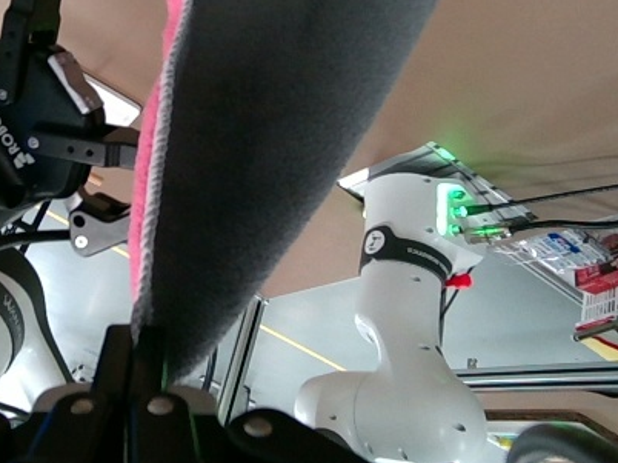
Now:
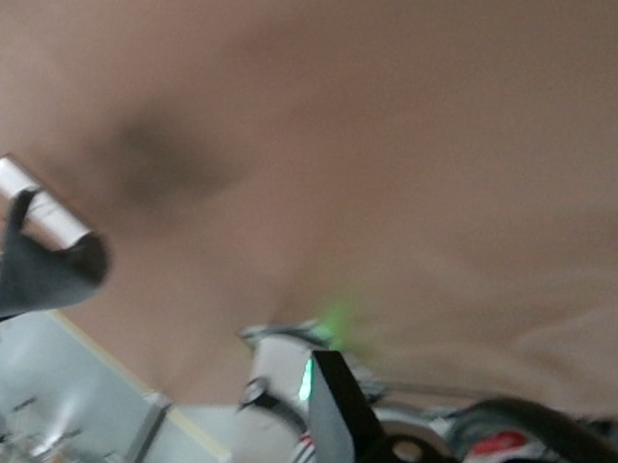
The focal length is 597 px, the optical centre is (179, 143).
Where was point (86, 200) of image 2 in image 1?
[122, 61]
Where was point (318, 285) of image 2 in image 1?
[440, 85]
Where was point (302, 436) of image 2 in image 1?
[448, 277]
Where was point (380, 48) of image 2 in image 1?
out of view
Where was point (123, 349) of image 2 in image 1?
hidden
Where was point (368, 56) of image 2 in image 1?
out of view
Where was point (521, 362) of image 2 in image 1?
out of view
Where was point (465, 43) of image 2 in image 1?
out of view
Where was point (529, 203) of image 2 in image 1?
out of view
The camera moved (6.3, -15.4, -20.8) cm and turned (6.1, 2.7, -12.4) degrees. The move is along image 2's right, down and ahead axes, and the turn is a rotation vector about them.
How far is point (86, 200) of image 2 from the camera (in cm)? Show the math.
In image 1: (122, 61)
Lens distortion: small
Corrected for the turn = (122, 61) rotated by (-6.1, -2.7, 12.4) degrees = (106, 111)
Disparity in y = 111 − 200 = -89 px
Pixels from centre = 111 − 143 = -32 px
Depth = (focal length × move down − pixels from centre × move ahead) / disparity = (597 × (-15.4) − (-32) × (-20.8)) / (-89) = (-9193.8 − 665.6) / (-89) = -9859.4 / (-89) = 110.8 cm
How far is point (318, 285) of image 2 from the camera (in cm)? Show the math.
In image 1: (440, 85)
Lens distortion: small
Corrected for the turn = (440, 85) rotated by (-6.1, -2.7, 12.4) degrees = (407, 202)
Disparity in x = 407 − 318 = 89 px
Pixels from centre = 407 − 179 = 228 px
Depth = (focal length × move right − pixels from centre × move ahead) / disparity = (597 × 6.3 − 228 × (-20.8)) / 89 = (3761.1 − (-4742.4)) / 89 = 8503.5 / 89 = 95.5 cm
